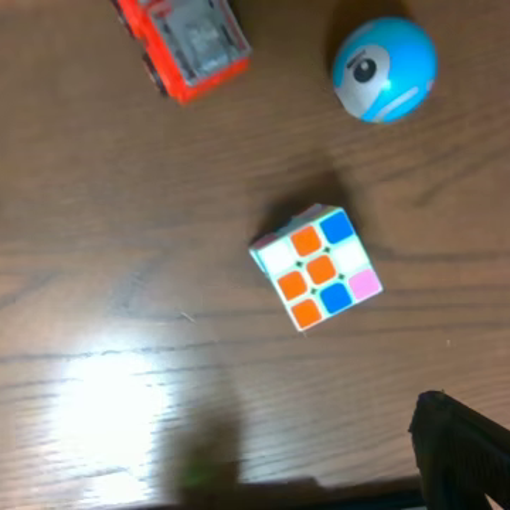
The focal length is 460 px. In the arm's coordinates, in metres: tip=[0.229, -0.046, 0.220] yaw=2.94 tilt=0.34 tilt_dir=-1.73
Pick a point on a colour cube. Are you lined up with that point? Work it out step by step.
Colour cube: pixel (312, 257)
Spot straight below the gripper: (200, 273)
Offset right in the picture: about 0.065 m
Offset up in the picture: about 0.017 m
Picture right, in the arm's axes = (cos(yaw), sin(yaw)) = (cos(2.94), sin(2.94)) = (-0.980, 0.200)
Picture up, in the arm's axes = (-sin(yaw), cos(yaw)) = (-0.200, -0.980)
Move = offset right * picture right + offset up * picture up = 0.065 * (-0.980, 0.200) + 0.017 * (-0.200, -0.980) = (-0.067, -0.004) m
Target = tip + move = (0.229, -0.046) + (-0.067, -0.004) = (0.162, -0.050) m
Length of the move = sqrt((-0.067)^2 + (-0.004)^2) = 0.067 m
Lined up (within 0.02 m)? 0.067 >= 0.02, so no
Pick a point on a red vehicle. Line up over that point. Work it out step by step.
Red vehicle: pixel (189, 34)
Spot straight below the gripper: (200, 273)
Offset right in the picture: about -0.006 m
Offset up in the picture: about 0.135 m
Picture right, in the arm's axes = (cos(yaw), sin(yaw)) = (cos(2.94), sin(2.94)) = (-0.980, 0.200)
Picture up, in the arm's axes = (-sin(yaw), cos(yaw)) = (-0.200, -0.980)
Move = offset right * picture right + offset up * picture up = -0.006 * (-0.980, 0.200) + 0.135 * (-0.200, -0.980) = (-0.021, -0.134) m
Target = tip + move = (0.229, -0.046) + (-0.021, -0.134) = (0.208, -0.180) m
Length of the move = sqrt((-0.021)^2 + (-0.134)^2) = 0.136 m
Lined up before moving (within 0.02 m)? 0.136 >= 0.02, so no
